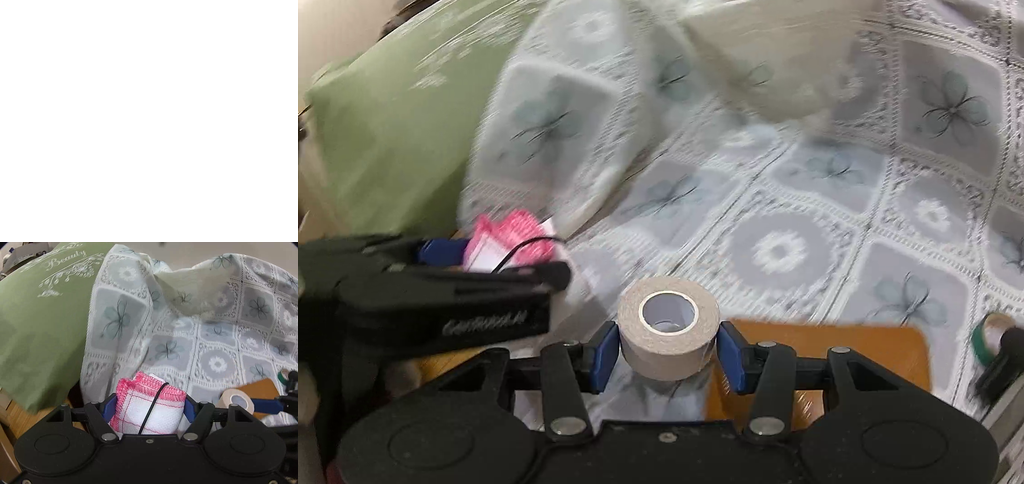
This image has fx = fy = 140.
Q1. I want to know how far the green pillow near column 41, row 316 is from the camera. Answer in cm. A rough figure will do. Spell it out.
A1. Fourteen centimetres

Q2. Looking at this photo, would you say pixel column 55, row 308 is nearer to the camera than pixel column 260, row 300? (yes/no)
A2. Yes

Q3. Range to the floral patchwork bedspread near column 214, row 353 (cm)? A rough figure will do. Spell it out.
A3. Thirty-two centimetres

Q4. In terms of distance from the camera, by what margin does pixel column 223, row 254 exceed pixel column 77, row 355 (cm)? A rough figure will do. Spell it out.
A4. Five centimetres

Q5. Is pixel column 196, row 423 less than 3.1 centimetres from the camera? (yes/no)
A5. No

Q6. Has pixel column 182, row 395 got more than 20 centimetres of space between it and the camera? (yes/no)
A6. No

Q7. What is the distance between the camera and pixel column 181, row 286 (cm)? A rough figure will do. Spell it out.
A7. Thirty-three centimetres

